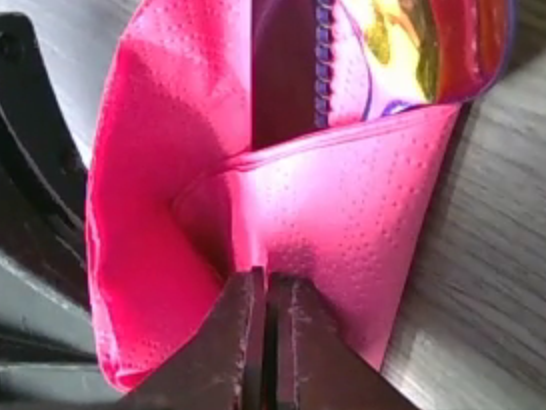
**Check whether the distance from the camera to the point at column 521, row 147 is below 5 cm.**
No

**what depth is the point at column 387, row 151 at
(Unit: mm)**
The point at column 387, row 151 sits about 106 mm away.

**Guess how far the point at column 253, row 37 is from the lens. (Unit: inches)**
4.7 in or so.

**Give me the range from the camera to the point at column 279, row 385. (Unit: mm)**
The depth is 91 mm.

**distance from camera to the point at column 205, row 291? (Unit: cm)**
The point at column 205, row 291 sits about 14.2 cm away.

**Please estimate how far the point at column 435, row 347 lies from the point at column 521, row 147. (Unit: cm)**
~4.7 cm

